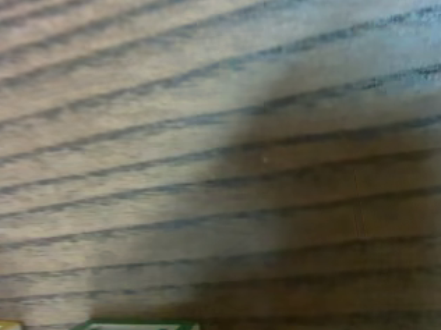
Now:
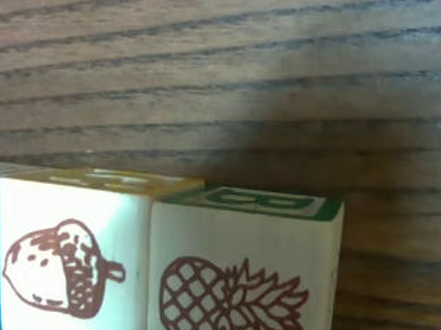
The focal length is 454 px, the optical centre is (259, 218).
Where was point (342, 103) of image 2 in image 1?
[105, 252]
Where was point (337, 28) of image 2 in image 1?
[88, 191]
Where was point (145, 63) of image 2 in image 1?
out of view
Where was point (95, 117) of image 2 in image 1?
out of view
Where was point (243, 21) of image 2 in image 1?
[17, 191]
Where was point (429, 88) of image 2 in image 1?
[167, 235]
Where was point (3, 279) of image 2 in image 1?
out of view
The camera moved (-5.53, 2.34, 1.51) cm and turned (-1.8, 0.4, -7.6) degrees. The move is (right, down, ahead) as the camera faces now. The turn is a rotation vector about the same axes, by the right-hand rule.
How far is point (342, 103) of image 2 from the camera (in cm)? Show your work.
Match in image 1: (105, 252)
Lens distortion: small
Corrected for the turn = (105, 252) rotated by (1.8, -0.4, 7.6) degrees = (99, 217)
Parallax in x = 99 - 342 = -243 px
Pixels from centre = 99 - 259 = -160 px
Depth = (focal length * move right - pixels from centre * move ahead) / parallax = (454 * (-5.53) - (-160) * 1.51) / (-243) = (-2510.62 - (-241.6)) / (-243) = -2269.02 / (-243) = 9.3 cm
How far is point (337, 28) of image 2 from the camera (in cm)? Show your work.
Match in image 1: (88, 191)
Lens distortion: small
Corrected for the turn = (88, 191) rotated by (1.8, -0.4, 7.6) degrees = (90, 154)
Parallax in x = 90 - 337 = -247 px
Pixels from centre = 90 - 259 = -169 px
Depth = (focal length * move right - pixels from centre * move ahead) / parallax = (454 * (-5.53) - (-169) * 1.51) / (-247) = (-2510.62 - (-255.19)) / (-247) = -2255.43 / (-247) = 9.1 cm
